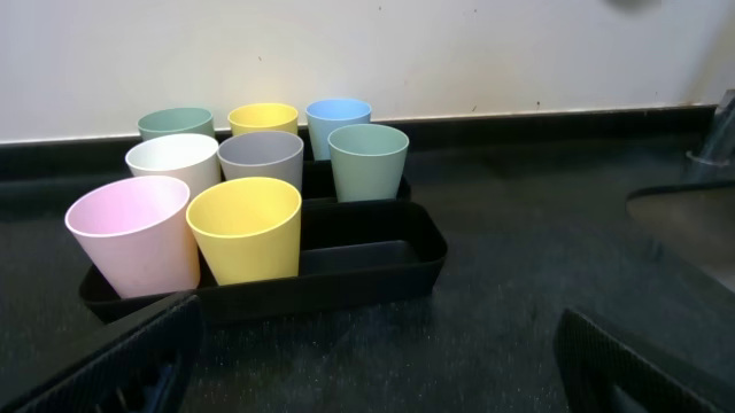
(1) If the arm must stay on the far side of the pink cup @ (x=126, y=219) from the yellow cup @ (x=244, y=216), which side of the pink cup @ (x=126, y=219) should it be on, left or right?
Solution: left
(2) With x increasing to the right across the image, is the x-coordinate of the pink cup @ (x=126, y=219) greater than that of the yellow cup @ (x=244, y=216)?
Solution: no
